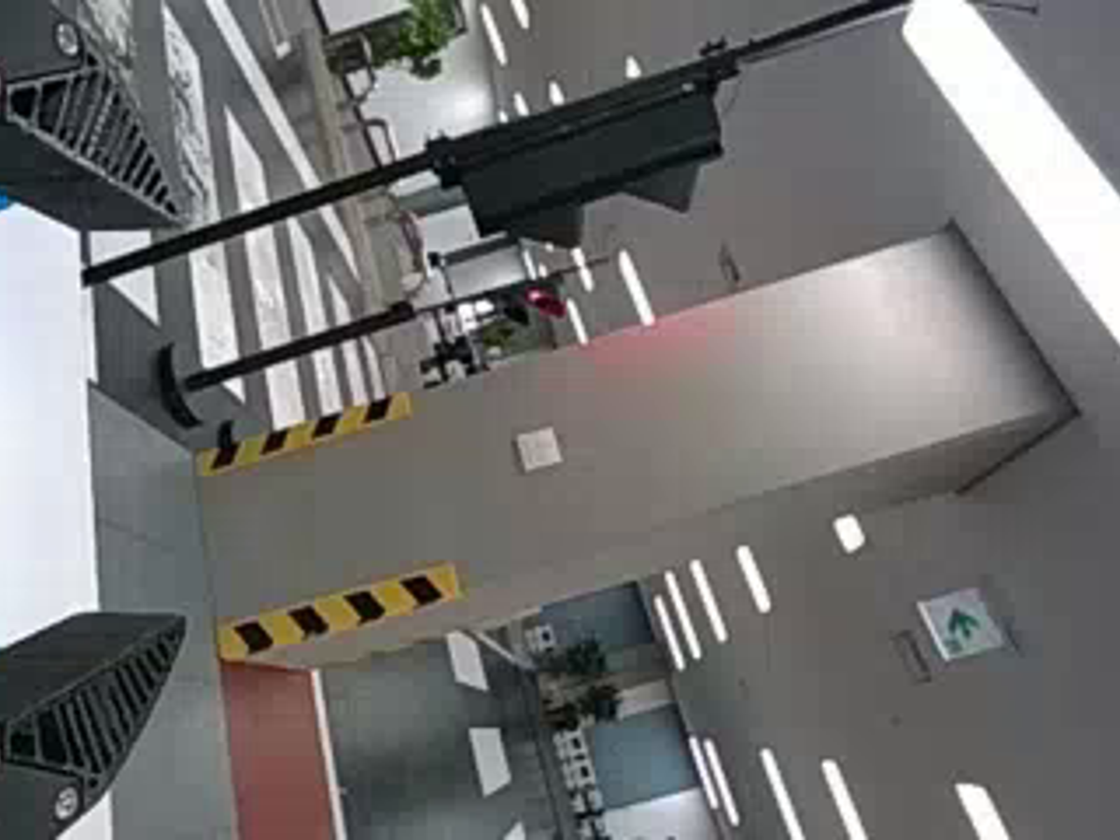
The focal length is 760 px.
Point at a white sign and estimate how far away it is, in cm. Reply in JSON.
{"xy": [964, 628], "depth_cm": 286.3}
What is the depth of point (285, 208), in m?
2.060
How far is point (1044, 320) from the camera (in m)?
2.216
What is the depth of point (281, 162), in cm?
587.7
